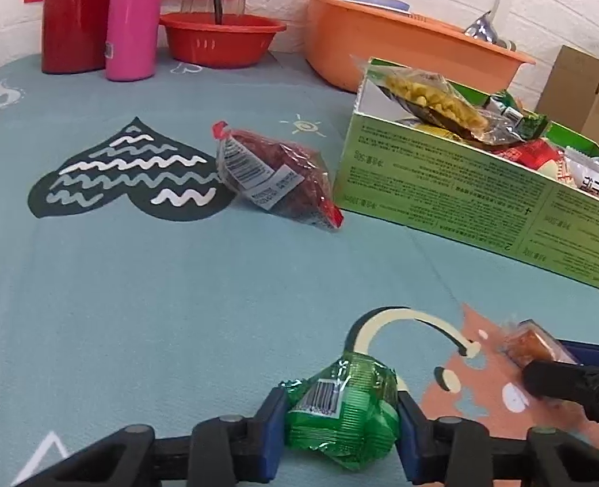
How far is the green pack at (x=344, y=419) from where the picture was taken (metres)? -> It's 0.122 m away.
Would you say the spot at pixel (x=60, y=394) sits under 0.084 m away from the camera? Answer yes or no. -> No.
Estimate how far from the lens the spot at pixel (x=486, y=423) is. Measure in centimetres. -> Estimated at 16.9 cm.
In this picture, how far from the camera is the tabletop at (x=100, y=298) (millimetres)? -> The tabletop at (x=100, y=298) sits about 194 mm away.
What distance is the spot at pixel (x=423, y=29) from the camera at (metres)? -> Roughly 0.454 m from the viewpoint.
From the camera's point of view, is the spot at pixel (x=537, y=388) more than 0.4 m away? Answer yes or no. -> No.
